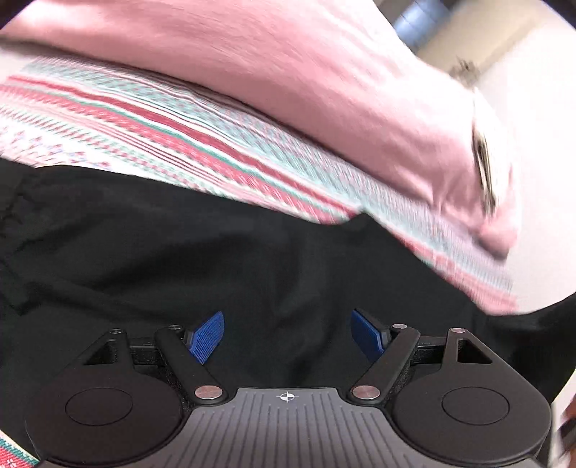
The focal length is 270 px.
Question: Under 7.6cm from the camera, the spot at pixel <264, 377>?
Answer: Nope

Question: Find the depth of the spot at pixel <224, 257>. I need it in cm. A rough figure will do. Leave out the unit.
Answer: 19

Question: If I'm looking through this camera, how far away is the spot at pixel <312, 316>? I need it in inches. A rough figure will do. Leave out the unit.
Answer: 8

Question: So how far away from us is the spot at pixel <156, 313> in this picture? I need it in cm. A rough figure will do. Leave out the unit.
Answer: 15

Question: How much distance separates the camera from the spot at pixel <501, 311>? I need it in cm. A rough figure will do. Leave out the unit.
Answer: 51

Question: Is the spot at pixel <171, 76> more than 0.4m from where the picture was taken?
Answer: Nope

